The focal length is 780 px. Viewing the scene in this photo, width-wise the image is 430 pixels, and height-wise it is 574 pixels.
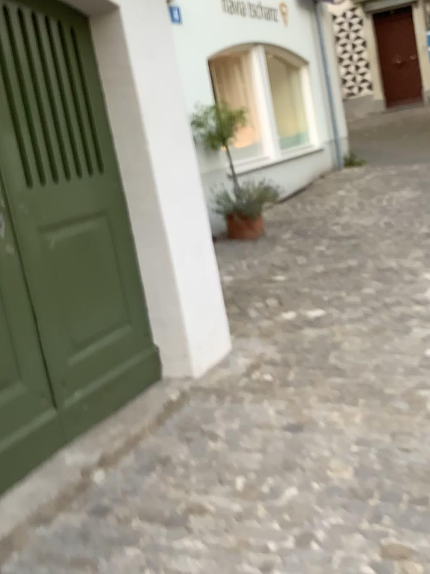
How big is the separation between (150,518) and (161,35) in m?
2.36

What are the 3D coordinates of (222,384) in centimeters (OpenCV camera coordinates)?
(4, 48, 385)

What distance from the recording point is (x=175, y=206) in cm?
387

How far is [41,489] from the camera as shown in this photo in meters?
2.94

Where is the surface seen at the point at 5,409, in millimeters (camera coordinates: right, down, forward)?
(-790, 461, 3002)

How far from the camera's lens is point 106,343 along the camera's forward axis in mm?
3660

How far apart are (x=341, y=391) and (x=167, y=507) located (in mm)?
1150

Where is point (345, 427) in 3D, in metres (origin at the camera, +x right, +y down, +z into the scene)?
(0.54, 0.58, 3.19)

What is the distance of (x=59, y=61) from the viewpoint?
3502mm

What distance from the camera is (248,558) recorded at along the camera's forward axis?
2381 mm

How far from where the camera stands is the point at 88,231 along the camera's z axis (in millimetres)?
3611

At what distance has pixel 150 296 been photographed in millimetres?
3886

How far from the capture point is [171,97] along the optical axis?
392 cm

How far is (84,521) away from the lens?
2.70 metres
